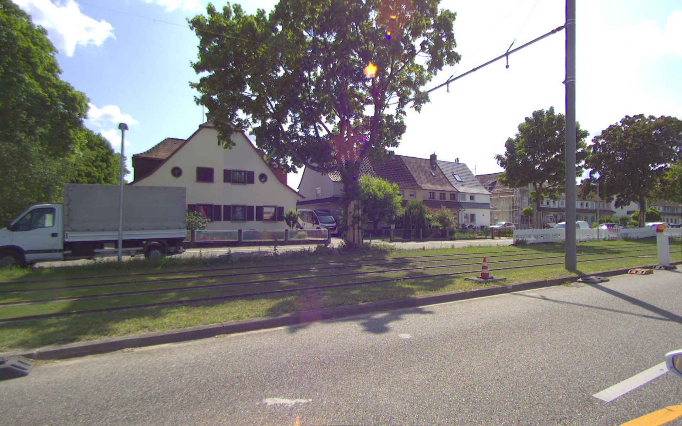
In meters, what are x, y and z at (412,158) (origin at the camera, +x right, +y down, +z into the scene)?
(9.66, -7.60, 48.73)

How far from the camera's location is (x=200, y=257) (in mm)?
12262

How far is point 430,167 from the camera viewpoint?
1936 inches

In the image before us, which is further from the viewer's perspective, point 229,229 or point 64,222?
point 229,229

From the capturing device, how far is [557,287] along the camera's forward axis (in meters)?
8.30

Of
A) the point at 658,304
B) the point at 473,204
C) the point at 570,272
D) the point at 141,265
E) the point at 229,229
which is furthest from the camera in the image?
the point at 473,204

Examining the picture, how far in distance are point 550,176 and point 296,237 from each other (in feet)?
61.3

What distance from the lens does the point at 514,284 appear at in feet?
27.3

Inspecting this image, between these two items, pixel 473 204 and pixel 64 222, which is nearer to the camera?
pixel 64 222

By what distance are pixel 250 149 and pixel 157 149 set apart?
23.6 feet

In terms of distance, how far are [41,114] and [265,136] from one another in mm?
8532

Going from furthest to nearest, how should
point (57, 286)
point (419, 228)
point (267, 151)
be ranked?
1. point (419, 228)
2. point (267, 151)
3. point (57, 286)

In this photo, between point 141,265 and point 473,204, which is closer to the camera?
point 141,265

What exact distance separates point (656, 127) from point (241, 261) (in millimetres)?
39467

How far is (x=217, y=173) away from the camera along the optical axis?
27524 millimetres

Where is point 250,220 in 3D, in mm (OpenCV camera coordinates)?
(-7639, 424, 28866)

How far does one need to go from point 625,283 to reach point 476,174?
5661 cm

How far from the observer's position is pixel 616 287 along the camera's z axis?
8.12m

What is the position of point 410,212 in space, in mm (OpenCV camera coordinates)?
(6394, -321, 33572)

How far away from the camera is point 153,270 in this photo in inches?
409

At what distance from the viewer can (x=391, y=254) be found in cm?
1568

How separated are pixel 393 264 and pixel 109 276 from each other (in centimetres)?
850

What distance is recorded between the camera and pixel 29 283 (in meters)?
8.34
